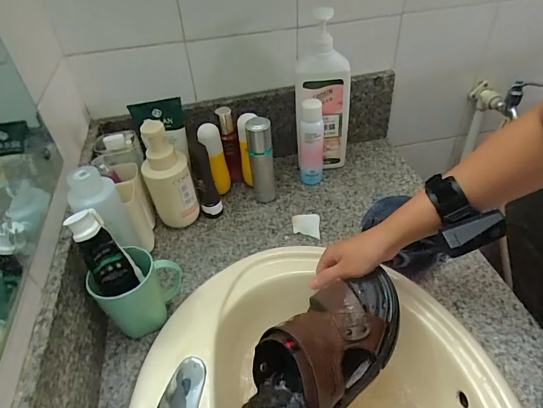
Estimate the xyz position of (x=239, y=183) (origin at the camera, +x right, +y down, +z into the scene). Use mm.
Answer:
(-65, -42, 773)

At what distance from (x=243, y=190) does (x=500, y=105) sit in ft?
1.81

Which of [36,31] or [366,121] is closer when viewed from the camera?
[36,31]

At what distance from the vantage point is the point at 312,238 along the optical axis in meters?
0.66

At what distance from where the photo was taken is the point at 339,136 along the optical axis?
0.74 metres

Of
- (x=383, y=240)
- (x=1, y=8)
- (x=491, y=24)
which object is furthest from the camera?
(x=491, y=24)

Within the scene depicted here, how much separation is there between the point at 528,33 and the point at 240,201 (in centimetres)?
70.4

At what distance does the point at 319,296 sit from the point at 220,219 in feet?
0.93

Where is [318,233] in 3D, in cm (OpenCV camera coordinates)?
(8.2, 5.1, 66.2)

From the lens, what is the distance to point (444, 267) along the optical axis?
1.938 ft

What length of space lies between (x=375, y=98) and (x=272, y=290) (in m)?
0.45

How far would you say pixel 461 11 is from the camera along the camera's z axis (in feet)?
2.40

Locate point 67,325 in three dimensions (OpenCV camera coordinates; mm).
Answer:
(-235, 140, 439)

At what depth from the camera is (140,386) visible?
1.618 ft

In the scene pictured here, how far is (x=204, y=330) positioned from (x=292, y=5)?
51.0 centimetres

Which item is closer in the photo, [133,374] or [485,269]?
[133,374]

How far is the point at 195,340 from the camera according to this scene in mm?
524

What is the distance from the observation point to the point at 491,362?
1.584 ft

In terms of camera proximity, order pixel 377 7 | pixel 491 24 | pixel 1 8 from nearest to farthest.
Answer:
pixel 1 8 < pixel 377 7 < pixel 491 24

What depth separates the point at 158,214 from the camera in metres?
0.70

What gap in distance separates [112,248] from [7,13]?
0.38 meters

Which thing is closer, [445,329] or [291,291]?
[445,329]

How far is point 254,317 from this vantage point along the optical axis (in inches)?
23.39
